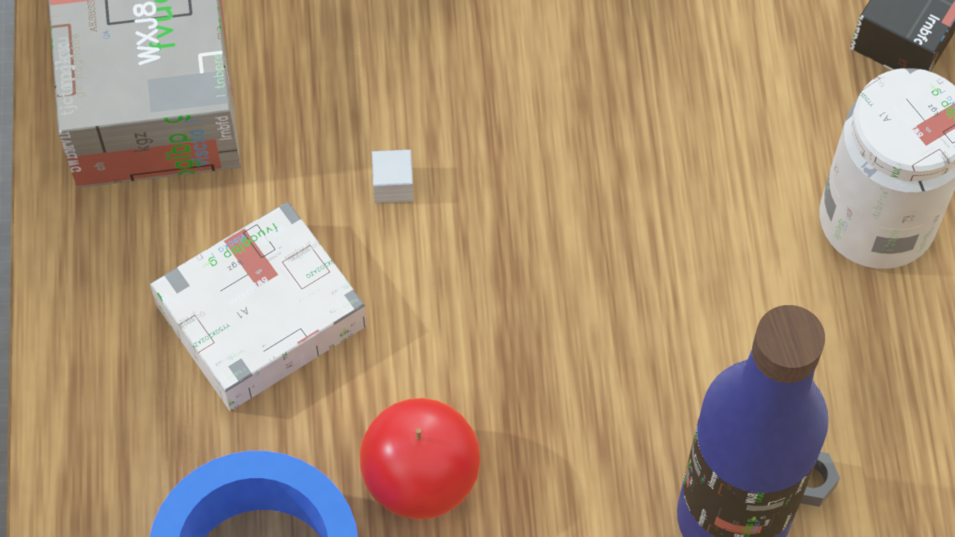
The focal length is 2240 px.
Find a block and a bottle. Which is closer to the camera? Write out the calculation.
Block: pixel (392, 176), depth: about 124.4 cm
Bottle: pixel (758, 434), depth: about 102.6 cm
Compare the depths: 102.6 < 124.4
Answer: bottle
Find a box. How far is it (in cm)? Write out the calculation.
Position in the image: (259, 305)
Edge pixels: (186, 349), (330, 259)
Size in pixels = sqrt((330 - 186)^2 + (349 - 259)^2) = 170 px
Actual size: about 9.1 cm
Distance from the camera = focal length * actual size / size in pixels = 2240 * 9.1 / 170 = 119.9 cm
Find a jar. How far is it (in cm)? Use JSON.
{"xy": [892, 170], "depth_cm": 114.7}
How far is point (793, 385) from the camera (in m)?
0.99
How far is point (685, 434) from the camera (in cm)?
120.2
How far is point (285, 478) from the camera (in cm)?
113.9
